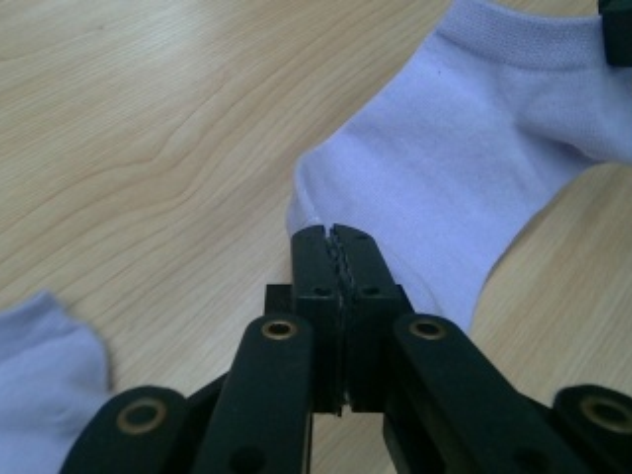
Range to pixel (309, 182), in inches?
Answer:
6.5 inches
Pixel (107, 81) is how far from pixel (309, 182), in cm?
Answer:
13.3 centimetres
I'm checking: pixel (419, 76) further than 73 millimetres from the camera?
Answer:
Yes
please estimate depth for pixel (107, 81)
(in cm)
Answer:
21.7 centimetres
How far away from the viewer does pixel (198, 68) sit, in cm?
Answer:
23.0 centimetres
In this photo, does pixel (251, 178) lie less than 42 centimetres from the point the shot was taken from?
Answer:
Yes
